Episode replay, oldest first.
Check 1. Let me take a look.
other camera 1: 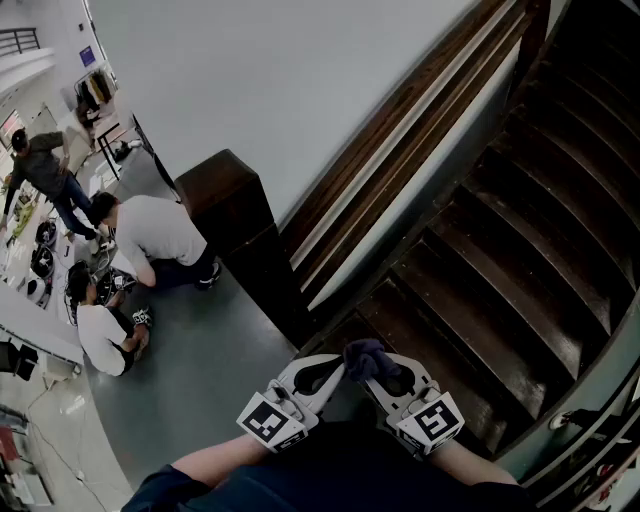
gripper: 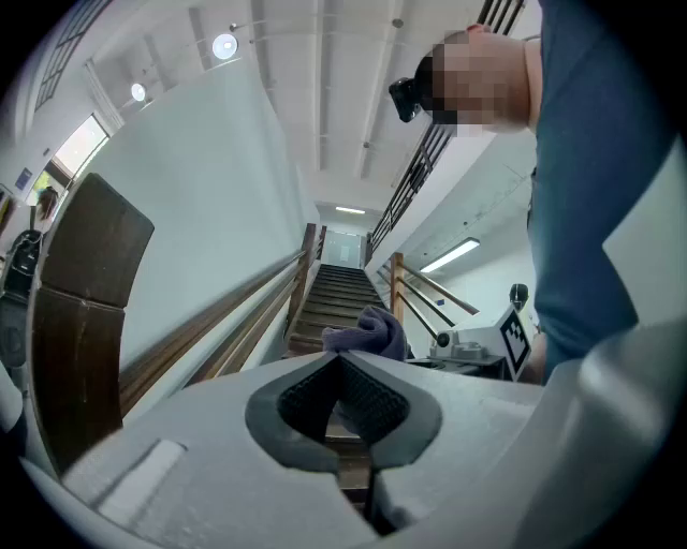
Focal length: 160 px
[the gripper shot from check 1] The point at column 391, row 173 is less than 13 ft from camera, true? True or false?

False

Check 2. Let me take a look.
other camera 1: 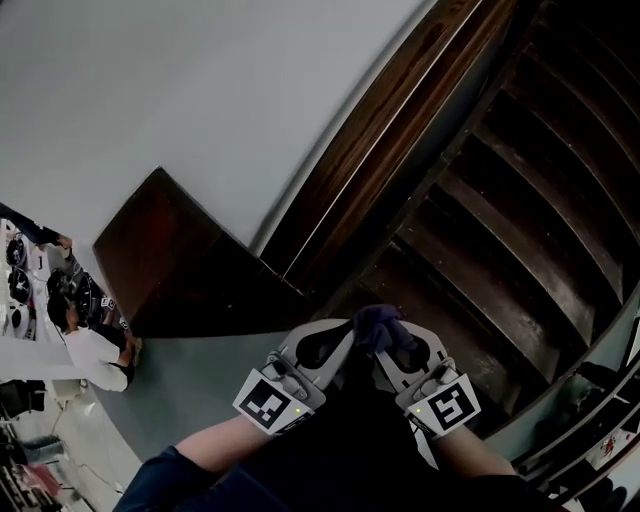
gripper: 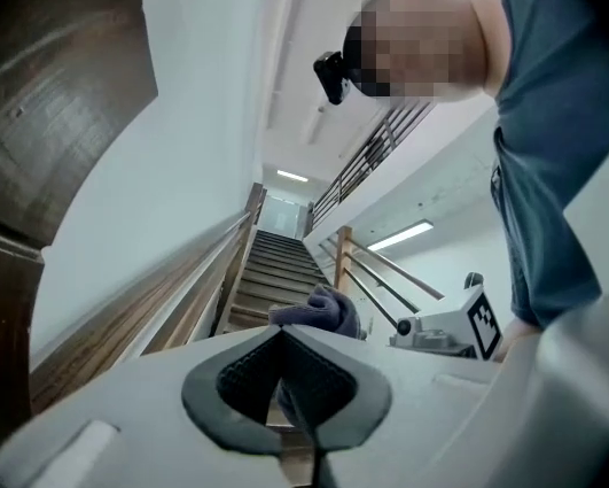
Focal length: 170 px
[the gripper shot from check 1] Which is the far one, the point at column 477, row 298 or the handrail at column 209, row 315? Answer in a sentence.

In terms of distance to the camera, between the point at column 477, row 298 and the handrail at column 209, row 315 the larger belongs to the point at column 477, row 298.

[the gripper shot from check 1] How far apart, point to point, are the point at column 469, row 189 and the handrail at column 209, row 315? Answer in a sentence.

The point at column 469, row 189 and the handrail at column 209, row 315 are 6.7 ft apart.

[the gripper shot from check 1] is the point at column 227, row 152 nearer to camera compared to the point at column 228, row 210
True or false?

True

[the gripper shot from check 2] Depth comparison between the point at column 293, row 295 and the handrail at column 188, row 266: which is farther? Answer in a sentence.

Of the point at column 293, row 295 and the handrail at column 188, row 266, the one farther from the camera is the point at column 293, row 295.

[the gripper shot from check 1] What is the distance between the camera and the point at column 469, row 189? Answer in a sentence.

The range from the camera to the point at column 469, row 189 is 4.0 ft.

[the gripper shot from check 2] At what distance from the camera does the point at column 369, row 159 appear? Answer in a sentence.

The point at column 369, row 159 sits 8.7 ft from the camera.

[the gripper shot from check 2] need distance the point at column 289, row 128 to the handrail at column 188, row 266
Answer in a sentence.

The direct distance between the point at column 289, row 128 and the handrail at column 188, row 266 works out to 19.6 ft.

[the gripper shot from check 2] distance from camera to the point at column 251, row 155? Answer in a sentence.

The photo places the point at column 251, row 155 at a depth of 4.8 ft.

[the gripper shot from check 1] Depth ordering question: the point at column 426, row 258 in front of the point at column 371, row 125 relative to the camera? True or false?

True

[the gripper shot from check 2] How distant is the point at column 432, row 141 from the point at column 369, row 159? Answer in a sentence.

The point at column 369, row 159 and the point at column 432, row 141 are 5.0 ft apart.

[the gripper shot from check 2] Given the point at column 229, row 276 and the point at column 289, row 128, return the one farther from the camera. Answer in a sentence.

Between the point at column 229, row 276 and the point at column 289, row 128, the more distant from the lens is the point at column 289, row 128.

